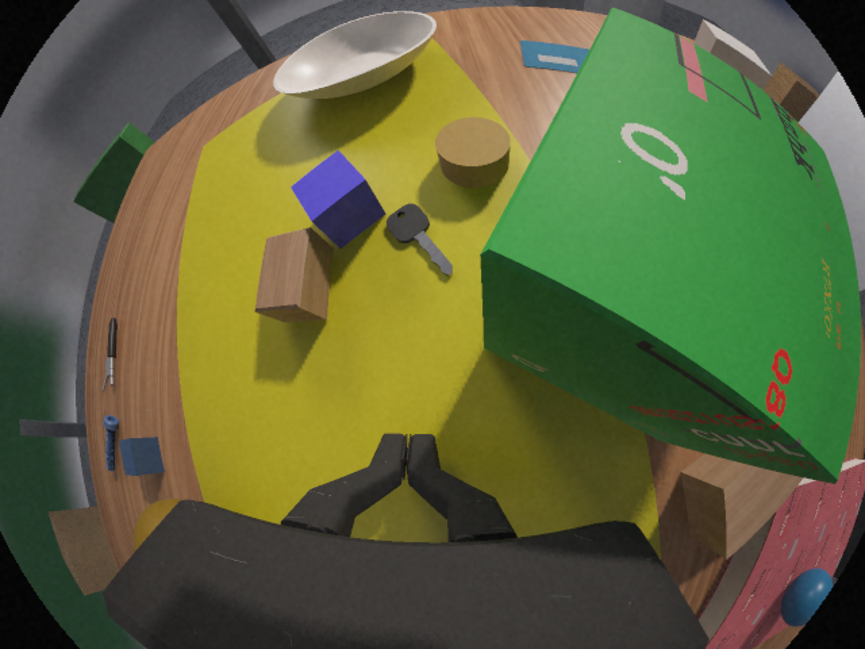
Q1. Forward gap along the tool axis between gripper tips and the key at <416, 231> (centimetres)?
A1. 4.2 cm

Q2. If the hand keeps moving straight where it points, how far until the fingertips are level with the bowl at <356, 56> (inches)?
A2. 5.3 in

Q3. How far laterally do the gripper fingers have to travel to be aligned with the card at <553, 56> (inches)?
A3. 4.2 in right

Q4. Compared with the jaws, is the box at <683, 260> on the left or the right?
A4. Right

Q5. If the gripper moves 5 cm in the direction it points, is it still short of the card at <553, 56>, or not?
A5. Yes

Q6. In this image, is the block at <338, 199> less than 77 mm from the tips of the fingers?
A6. No

